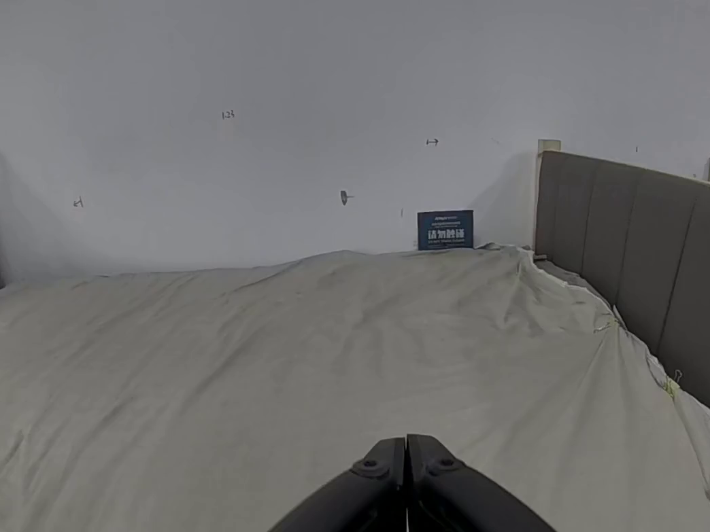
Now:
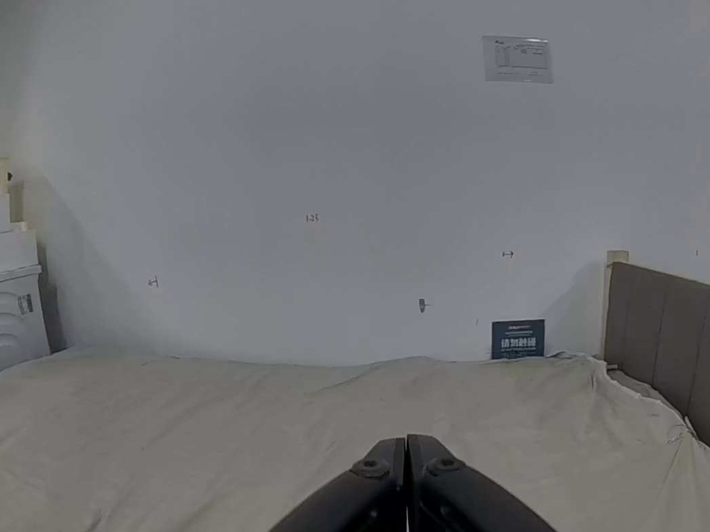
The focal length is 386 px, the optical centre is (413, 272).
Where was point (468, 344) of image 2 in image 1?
[393, 235]
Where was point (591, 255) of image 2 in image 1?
[521, 145]
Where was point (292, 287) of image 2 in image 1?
[211, 188]
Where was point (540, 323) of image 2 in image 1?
[468, 214]
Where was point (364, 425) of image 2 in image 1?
[276, 318]
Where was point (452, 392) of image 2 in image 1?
[371, 282]
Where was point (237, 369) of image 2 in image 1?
[161, 278]
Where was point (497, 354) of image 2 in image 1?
[424, 245]
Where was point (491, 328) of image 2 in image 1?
[417, 219]
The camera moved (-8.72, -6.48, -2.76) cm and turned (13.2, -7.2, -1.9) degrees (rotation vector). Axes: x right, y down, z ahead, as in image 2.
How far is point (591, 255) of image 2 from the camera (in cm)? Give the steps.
Same point in image 1: (521, 145)
Lens distortion: too large to triangulate
Depth by eye: about 118.1 cm
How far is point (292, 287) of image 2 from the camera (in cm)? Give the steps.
Same point in image 1: (211, 188)
Lens distortion: too large to triangulate
Depth by eye: about 120.6 cm
